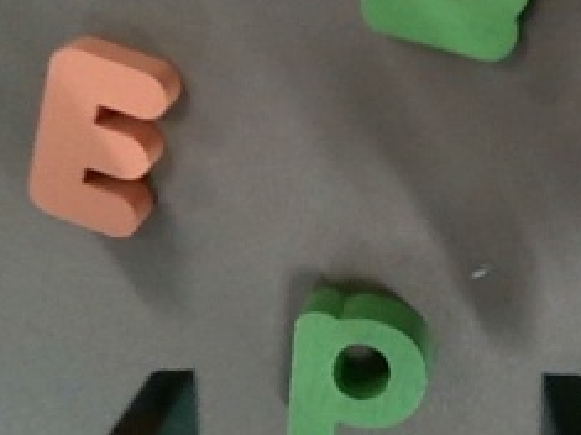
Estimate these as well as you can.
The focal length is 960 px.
narrower than 1 cm, the orange letter at (107, 92)?
(A) Yes
(B) No
=> (B) No
How far does the camera sit from the orange letter at (107, 92)?
(A) 32.6 cm
(B) 7.6 cm
(C) 67.5 cm
(D) 15.7 cm
=> (D) 15.7 cm
At what distance from the camera does the small green letter at (359, 347) appear?
(A) 8.2 cm
(B) 38.3 cm
(C) 17.7 cm
(D) 83.0 cm
=> (C) 17.7 cm
how far between the orange letter at (107, 92) and the small green letter at (359, 347)
(A) 64.4 cm
(B) 6.5 cm
(C) 29.9 cm
(D) 13.9 cm
=> (B) 6.5 cm
